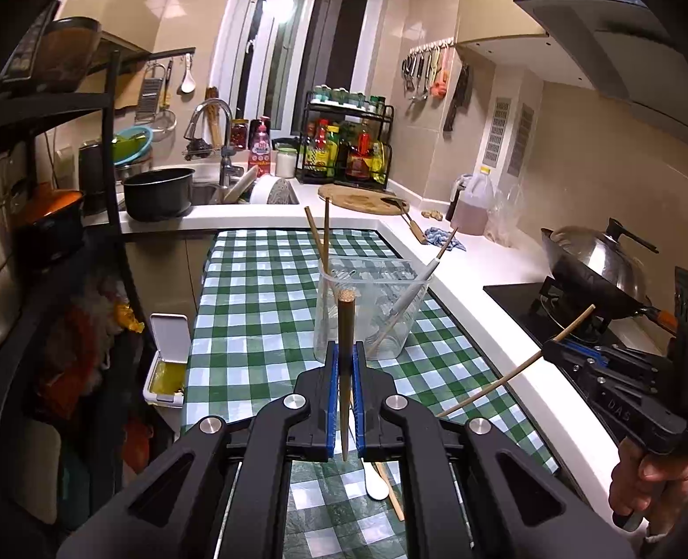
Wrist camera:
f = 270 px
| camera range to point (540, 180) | 78.5 centimetres. |
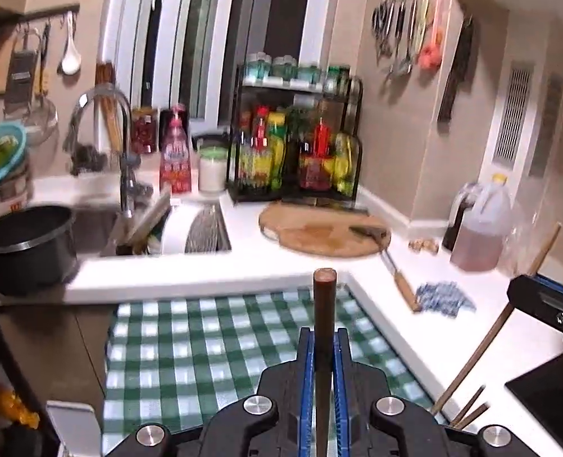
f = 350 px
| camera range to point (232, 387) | 47.8 centimetres. |
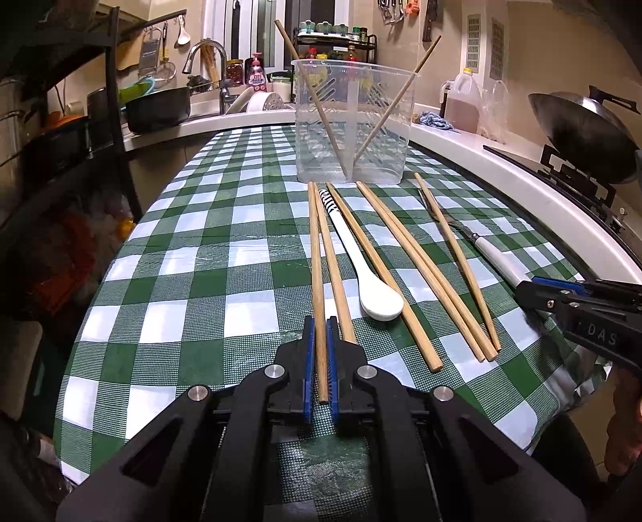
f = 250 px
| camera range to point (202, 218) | 22.3 centimetres. |
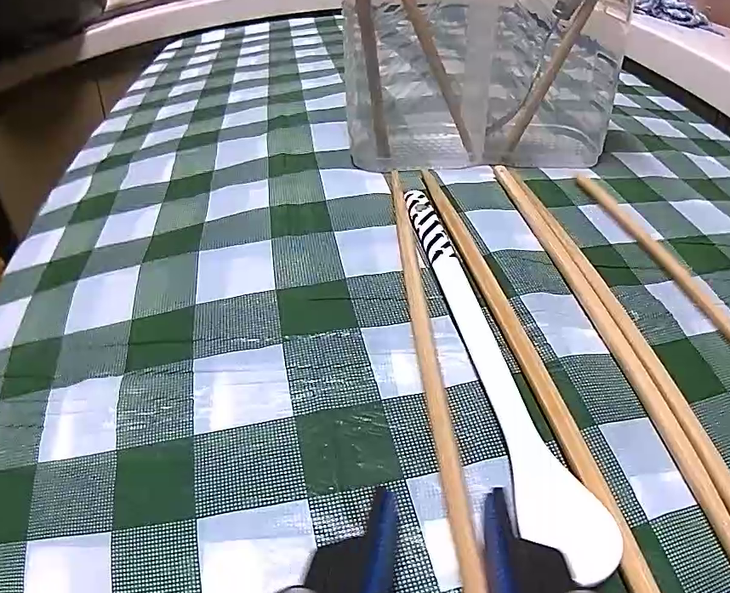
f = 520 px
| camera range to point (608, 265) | 19.9 centimetres. |
